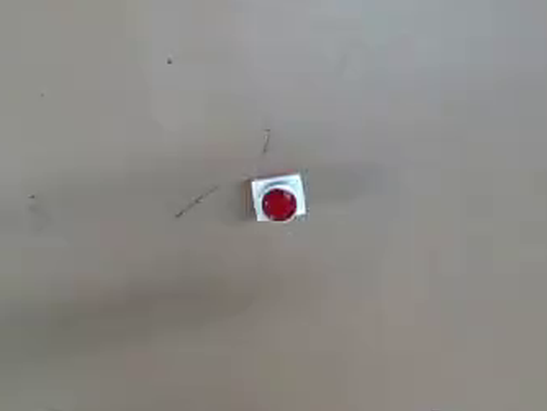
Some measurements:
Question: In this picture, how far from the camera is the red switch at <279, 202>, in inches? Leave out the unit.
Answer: 17.3

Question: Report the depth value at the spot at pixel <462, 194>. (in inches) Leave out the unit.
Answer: 20.2

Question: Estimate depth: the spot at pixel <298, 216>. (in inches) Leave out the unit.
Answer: 20.4

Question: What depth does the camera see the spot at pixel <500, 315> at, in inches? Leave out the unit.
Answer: 21.0

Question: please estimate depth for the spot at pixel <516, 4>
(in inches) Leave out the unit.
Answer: 19.1

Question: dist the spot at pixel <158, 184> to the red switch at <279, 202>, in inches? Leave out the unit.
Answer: 4.8

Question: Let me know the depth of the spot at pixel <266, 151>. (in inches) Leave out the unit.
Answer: 20.0

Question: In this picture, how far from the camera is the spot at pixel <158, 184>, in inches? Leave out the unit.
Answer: 20.2

